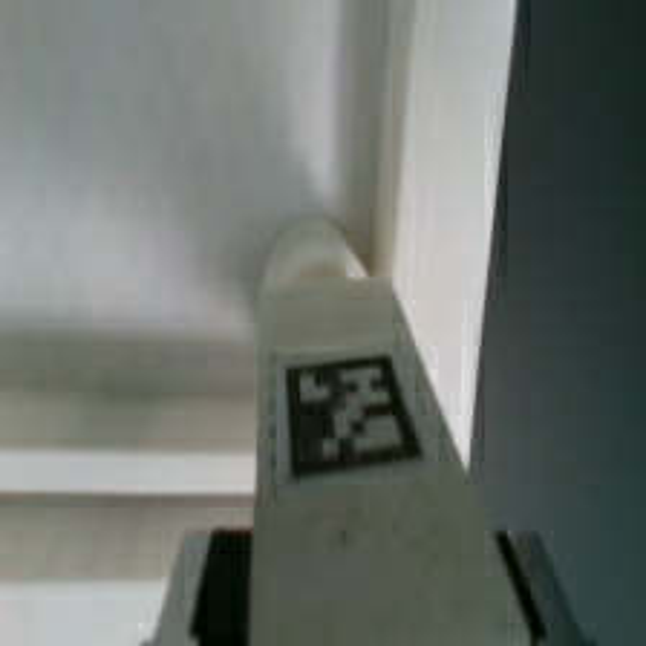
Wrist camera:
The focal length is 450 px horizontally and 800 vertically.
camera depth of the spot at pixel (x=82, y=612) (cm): 12.4
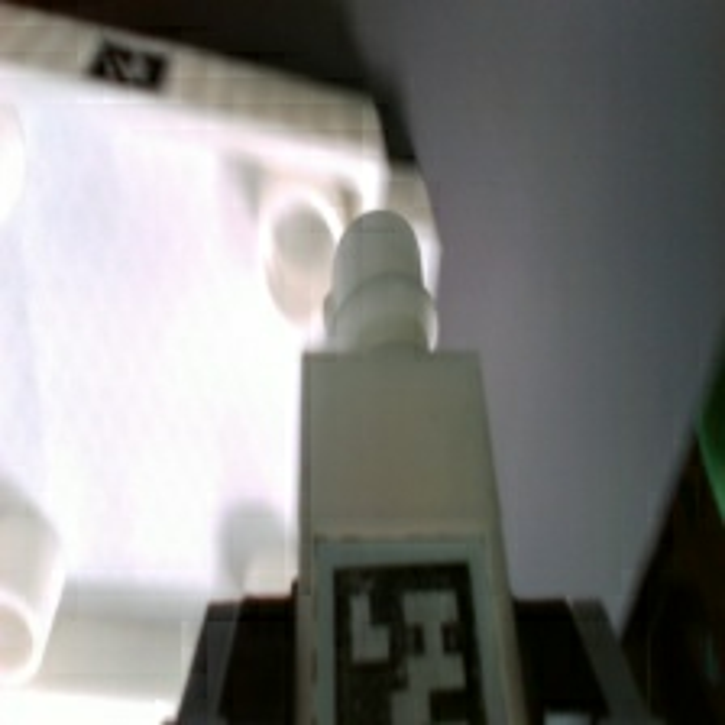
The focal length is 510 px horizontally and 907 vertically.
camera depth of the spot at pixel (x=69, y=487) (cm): 24.0
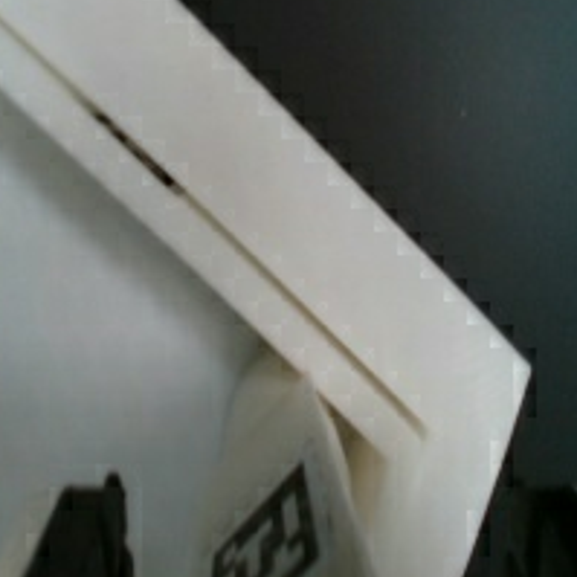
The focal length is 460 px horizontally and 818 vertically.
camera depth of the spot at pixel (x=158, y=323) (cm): 12.9
